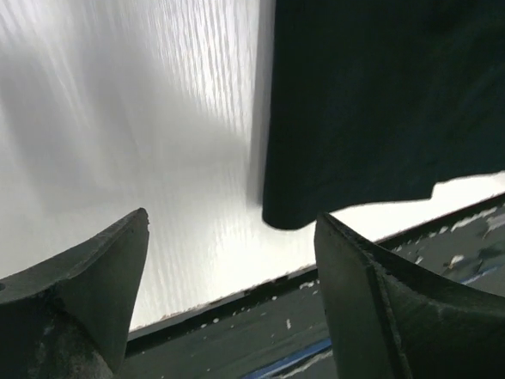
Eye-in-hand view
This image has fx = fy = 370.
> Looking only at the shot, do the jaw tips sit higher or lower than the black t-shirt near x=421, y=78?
Lower.
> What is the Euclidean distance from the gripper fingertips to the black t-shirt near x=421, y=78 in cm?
12.2 cm.
